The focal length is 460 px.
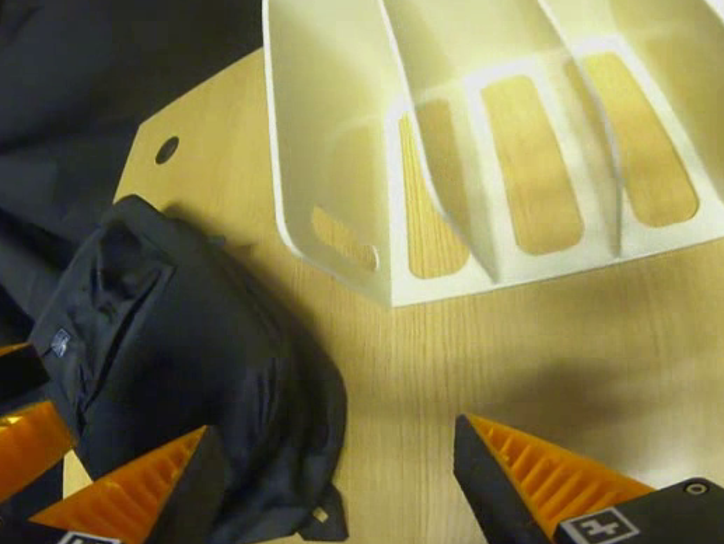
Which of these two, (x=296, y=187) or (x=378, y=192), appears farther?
(x=378, y=192)

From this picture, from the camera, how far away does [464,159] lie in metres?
0.33

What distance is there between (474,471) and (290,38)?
305 millimetres

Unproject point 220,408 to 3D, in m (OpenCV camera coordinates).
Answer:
(-0.092, 0.104, 0.277)

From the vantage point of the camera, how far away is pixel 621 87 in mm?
273

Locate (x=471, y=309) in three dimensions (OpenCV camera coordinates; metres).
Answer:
(0.072, 0.028, 0.288)

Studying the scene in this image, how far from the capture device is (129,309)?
0.34 m

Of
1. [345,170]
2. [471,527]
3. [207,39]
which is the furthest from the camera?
[207,39]

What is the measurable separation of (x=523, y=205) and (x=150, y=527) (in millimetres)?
289

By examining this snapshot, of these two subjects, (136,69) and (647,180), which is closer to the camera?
(647,180)

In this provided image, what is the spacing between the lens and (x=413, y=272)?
1.052ft

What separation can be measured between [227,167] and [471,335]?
0.38 metres

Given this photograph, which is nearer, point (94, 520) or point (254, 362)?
point (94, 520)

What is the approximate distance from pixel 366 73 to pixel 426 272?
0.19m

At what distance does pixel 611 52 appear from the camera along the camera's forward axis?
283 mm

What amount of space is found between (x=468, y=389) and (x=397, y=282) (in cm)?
10.1

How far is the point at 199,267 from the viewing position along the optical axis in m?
0.34

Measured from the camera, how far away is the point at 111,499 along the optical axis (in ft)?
0.31

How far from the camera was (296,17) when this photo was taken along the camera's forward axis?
274mm

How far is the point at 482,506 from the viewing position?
0.386ft

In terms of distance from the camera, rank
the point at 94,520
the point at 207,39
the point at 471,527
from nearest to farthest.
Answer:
the point at 94,520 → the point at 471,527 → the point at 207,39

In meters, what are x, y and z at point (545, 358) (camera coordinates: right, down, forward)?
(0.110, 0.059, 0.250)

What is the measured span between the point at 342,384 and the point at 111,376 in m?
0.21
